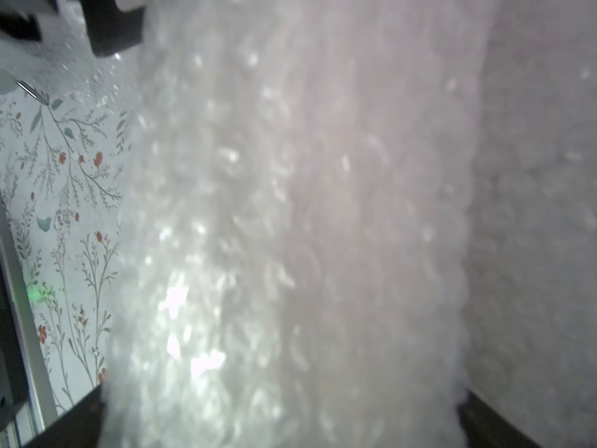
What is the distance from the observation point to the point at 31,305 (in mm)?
216

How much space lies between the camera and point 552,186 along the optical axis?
0.094m

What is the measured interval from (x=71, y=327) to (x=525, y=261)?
0.942 feet

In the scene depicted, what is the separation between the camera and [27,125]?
0.812 ft

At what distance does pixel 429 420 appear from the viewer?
74 millimetres

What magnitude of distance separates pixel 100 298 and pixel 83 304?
0.074 feet

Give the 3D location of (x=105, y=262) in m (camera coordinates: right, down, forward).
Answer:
(-0.146, 0.027, 0.180)

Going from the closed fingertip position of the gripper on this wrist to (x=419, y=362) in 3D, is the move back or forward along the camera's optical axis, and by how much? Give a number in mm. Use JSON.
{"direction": "back", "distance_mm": 18}

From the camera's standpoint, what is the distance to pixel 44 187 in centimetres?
22.4

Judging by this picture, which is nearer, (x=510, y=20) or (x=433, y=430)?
(x=433, y=430)

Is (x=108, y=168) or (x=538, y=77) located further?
(x=108, y=168)

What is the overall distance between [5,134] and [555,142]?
0.473 m

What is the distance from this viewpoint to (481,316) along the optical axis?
98 mm

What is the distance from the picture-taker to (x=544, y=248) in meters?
0.093

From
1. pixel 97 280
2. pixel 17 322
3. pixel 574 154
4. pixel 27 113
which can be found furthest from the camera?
pixel 27 113

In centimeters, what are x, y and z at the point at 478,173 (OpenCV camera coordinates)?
(6.9, -1.8, 10.2)

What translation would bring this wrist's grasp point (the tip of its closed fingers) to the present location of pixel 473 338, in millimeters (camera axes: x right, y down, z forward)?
(71, -10, 2)

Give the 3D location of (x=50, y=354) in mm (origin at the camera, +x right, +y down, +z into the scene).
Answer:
(-209, 102, 198)

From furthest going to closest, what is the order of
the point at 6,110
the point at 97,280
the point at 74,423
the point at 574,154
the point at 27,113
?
the point at 6,110 > the point at 27,113 > the point at 97,280 > the point at 574,154 > the point at 74,423

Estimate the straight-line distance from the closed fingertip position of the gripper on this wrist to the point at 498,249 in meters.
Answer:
0.089

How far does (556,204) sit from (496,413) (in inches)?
2.72

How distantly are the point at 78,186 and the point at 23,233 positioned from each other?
0.100 metres

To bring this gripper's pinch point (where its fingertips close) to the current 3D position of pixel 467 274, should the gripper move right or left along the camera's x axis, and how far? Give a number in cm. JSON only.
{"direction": "right", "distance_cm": 7.0}

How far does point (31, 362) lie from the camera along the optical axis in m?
0.202

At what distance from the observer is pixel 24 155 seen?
0.803ft

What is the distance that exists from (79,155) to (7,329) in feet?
0.526
